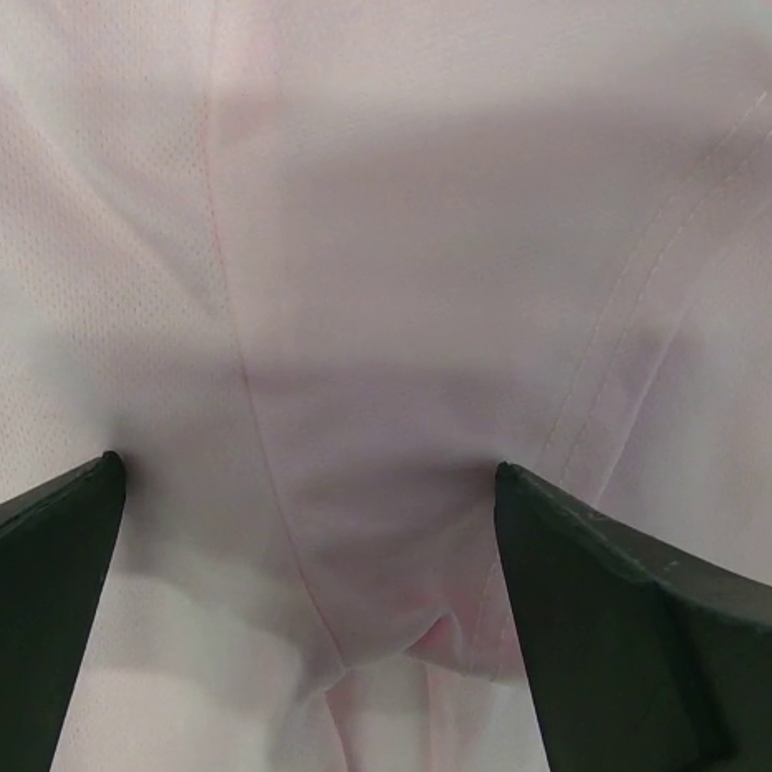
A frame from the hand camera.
Approach-axis distance from fingertips to the plain light pink cloth t-shirt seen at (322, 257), please. Measure in cm. Leave out the unit.
Answer: 3.1
In the left-right direction, how far is the plain light pink cloth t-shirt from the fingers? Measure in cm. Leave out the unit. Positive means right.
Answer: +0.3
